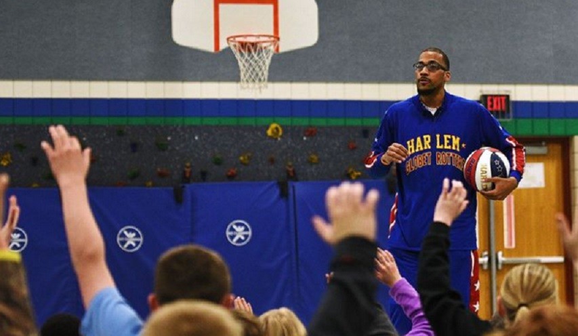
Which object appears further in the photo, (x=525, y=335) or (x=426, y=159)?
(x=426, y=159)

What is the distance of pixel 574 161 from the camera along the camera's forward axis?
14000 mm

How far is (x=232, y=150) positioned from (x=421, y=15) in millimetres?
3057

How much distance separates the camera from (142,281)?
41.8 feet

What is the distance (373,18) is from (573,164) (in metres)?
3.26

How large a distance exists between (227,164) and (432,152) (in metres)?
5.88

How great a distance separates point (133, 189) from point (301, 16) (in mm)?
2896

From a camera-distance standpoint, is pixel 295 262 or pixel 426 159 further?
pixel 295 262

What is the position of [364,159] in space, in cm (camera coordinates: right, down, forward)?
(94, -11, 1338)

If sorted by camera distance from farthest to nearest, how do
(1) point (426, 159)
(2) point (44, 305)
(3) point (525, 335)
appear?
(2) point (44, 305) → (1) point (426, 159) → (3) point (525, 335)

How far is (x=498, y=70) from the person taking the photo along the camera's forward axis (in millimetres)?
14008

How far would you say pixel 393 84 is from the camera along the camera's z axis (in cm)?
1373

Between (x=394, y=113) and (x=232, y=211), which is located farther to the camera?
(x=232, y=211)

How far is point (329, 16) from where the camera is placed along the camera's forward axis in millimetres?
13711

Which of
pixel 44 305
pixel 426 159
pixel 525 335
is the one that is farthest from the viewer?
pixel 44 305

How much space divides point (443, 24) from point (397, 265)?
6781 mm

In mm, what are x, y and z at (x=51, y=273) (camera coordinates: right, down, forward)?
(-2782, 1232, 12469)

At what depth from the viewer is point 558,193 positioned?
46.2 feet

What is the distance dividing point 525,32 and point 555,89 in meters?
0.86

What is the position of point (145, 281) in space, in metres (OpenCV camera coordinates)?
(-1.72, 1.36, 12.76)

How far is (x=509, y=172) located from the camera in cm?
755

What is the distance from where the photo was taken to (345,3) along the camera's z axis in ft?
45.1

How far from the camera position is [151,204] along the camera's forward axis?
12812 mm
